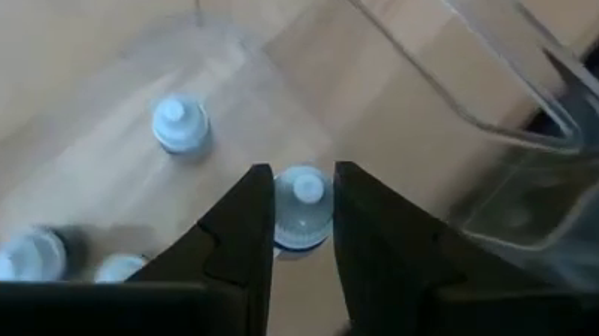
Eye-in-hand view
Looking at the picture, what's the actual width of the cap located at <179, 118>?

1.8 centimeters

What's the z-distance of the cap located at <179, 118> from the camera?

14.9 centimeters

